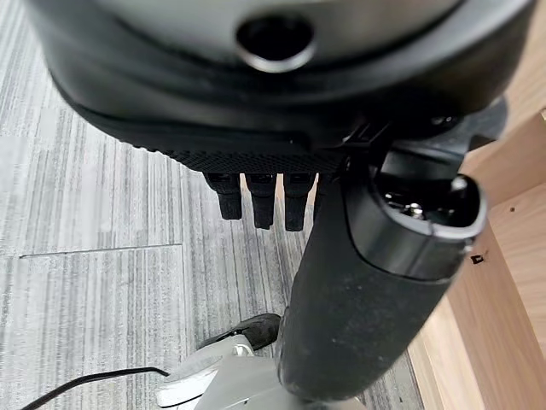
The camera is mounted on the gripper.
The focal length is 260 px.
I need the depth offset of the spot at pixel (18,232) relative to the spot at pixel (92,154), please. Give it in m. -0.098m
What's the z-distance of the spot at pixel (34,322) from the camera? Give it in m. 0.494m
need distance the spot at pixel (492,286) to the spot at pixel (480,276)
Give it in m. 0.036m
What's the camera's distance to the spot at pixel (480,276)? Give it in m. 0.619m
